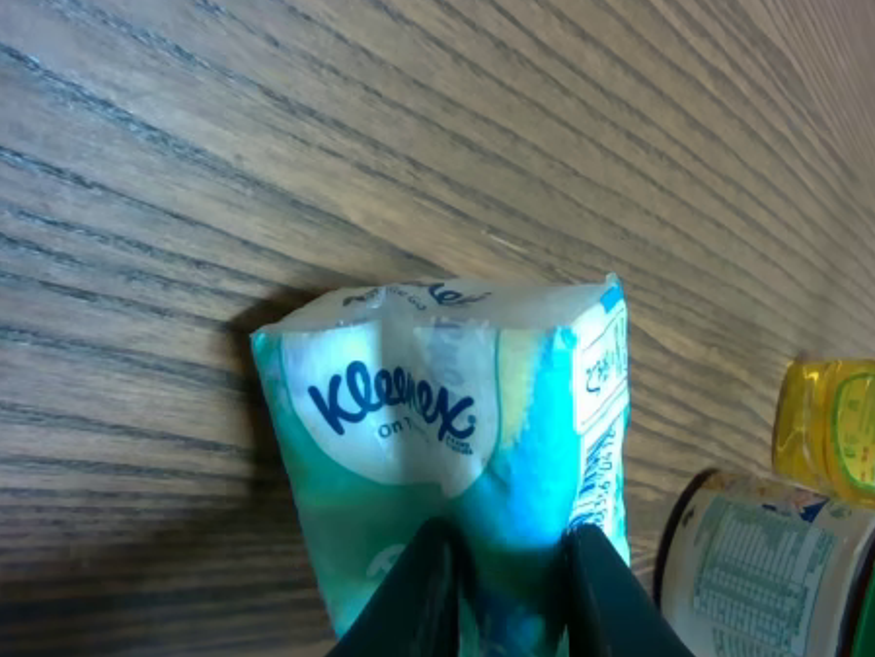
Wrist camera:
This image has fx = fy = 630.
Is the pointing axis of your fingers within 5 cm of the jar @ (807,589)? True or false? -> false
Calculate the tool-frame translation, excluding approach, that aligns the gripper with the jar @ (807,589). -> 8.1 cm right, 7.8 cm down
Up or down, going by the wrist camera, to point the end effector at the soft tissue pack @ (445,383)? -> up
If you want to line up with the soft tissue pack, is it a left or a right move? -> left
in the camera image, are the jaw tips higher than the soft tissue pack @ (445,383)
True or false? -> false
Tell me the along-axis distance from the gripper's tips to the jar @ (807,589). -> roughly 6.5 cm
